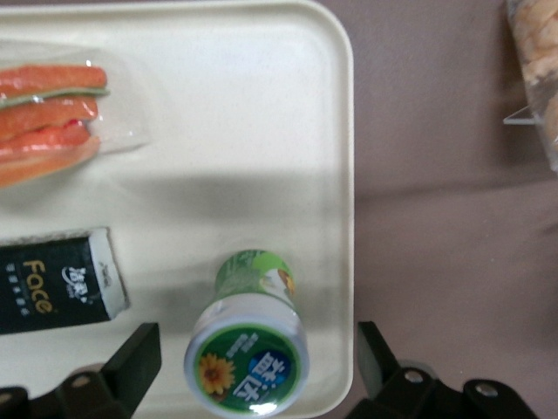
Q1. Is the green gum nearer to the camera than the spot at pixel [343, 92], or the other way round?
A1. green gum

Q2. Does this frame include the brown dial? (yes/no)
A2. no

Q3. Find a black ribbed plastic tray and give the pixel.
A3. not visible

